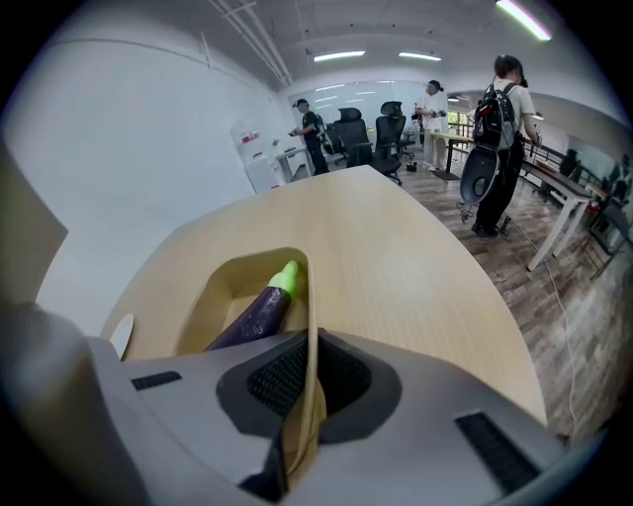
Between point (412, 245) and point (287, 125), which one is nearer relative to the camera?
point (412, 245)

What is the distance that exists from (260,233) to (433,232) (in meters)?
0.29

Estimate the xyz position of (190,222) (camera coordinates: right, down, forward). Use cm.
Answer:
(-59.7, -14.8, 57.5)

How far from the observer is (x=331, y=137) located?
126.03 inches

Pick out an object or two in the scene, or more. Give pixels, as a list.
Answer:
- eggplant (252, 314)
- box (237, 269)

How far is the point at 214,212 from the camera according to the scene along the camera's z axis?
20.98 inches

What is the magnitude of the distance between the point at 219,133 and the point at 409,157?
3907 millimetres

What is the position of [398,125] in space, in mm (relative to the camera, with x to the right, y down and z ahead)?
(989, -1568, 1337)

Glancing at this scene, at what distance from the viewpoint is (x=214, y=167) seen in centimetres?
94.0

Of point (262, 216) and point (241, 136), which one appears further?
point (241, 136)

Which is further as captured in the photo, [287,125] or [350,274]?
[287,125]

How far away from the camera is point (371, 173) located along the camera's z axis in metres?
0.39

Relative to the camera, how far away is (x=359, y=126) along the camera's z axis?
1.37 metres

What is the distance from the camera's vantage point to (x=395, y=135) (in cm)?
144.5

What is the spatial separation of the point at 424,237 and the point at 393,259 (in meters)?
0.06

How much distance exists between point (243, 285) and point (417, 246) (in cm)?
20.5

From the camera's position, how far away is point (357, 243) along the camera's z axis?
0.625 feet

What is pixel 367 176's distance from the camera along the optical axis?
1.246 ft
